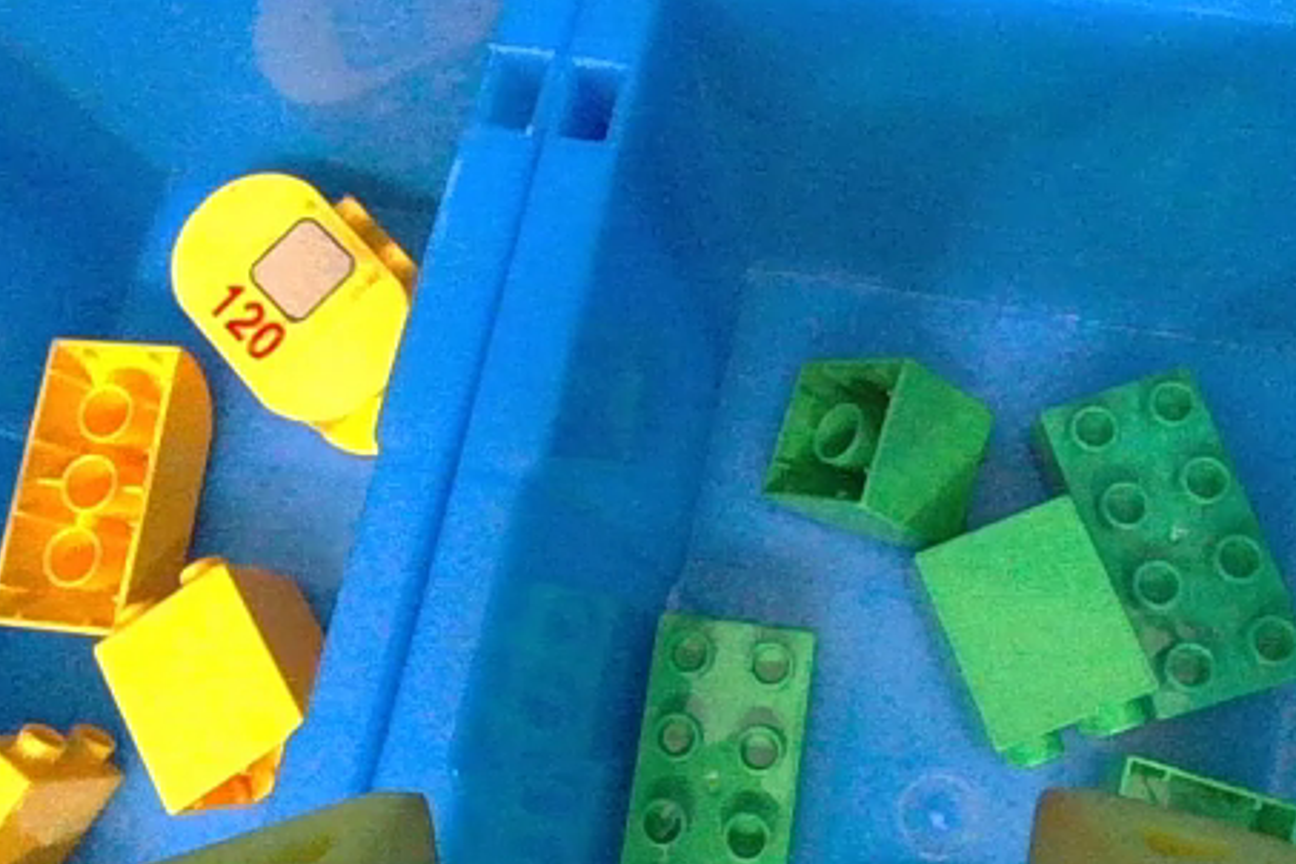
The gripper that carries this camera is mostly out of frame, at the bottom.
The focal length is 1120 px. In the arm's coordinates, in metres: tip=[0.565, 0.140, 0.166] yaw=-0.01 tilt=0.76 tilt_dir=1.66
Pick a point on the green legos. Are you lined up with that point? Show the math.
Green legos: at (716, 779)
Spot straight below the gripper: (792, 803)
Offset right in the picture ≈ -0.015 m
Offset up in the picture ≈ 0.004 m
Picture right, in the arm's axes = (cos(yaw), sin(yaw)) = (cos(-0.01), sin(-0.01)) = (1.000, -0.010)
Picture up, in the arm's axes = (-sin(yaw), cos(yaw)) = (0.010, 1.000)
Move = offset right * picture right + offset up * picture up = -0.015 * (1.000, -0.010) + 0.004 * (0.010, 1.000) = (-0.015, 0.004) m
Target = tip + move = (0.565, 0.140) + (-0.015, 0.004) = (0.550, 0.144) m
Distance to move = sqrt((-0.015)^2 + 0.004^2) = 0.016 m
Lined up (within 0.02 m)? 0.016 < 0.02, so yes
